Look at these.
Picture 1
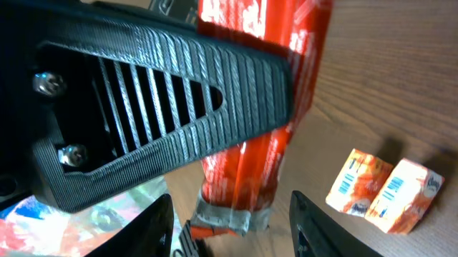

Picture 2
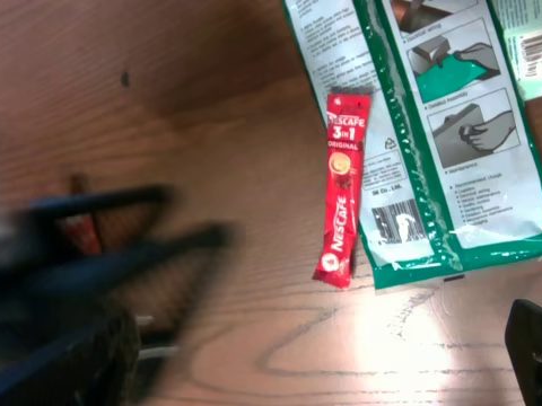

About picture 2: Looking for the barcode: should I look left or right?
right
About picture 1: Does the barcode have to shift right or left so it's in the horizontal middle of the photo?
left
